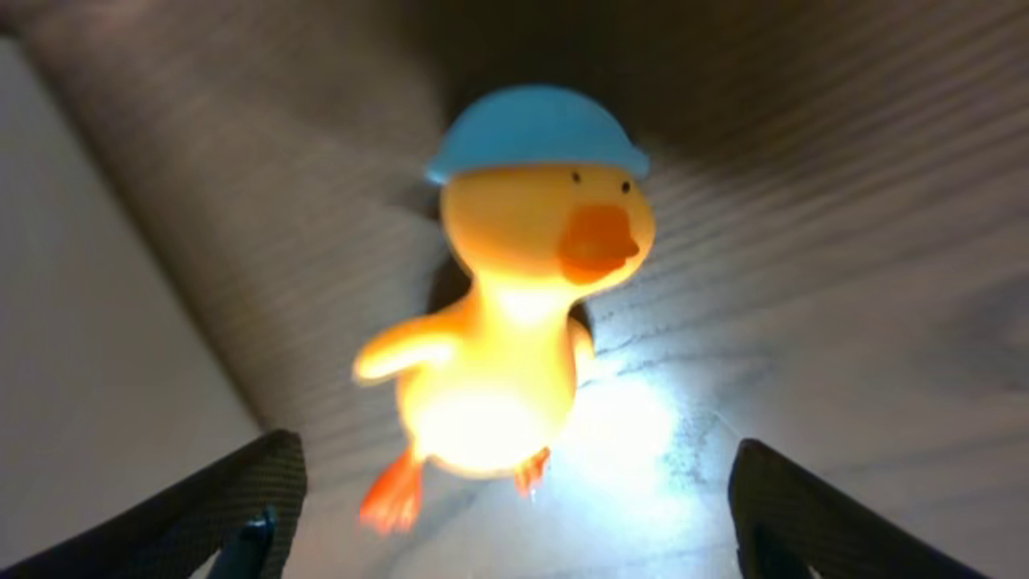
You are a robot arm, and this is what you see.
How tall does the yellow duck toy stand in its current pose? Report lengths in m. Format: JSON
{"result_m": 0.050}

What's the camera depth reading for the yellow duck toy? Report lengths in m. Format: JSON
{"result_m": 0.111}

